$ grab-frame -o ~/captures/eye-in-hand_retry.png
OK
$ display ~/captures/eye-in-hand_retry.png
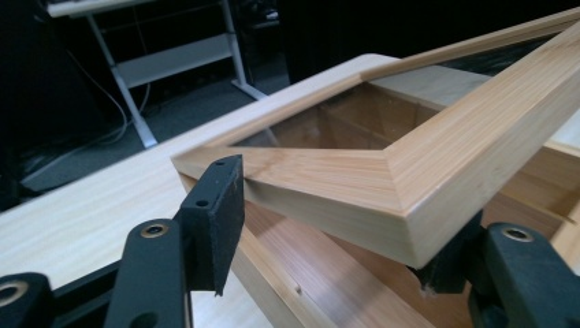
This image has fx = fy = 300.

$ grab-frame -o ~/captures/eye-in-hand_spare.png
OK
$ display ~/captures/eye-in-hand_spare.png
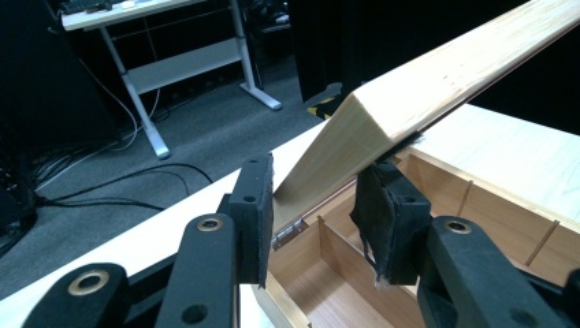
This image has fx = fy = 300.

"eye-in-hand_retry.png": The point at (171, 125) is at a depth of 189 cm.
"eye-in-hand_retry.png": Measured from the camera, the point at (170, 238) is 6 cm away.
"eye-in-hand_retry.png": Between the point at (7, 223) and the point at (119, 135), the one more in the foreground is the point at (7, 223).
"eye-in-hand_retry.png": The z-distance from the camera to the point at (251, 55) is 252 cm.
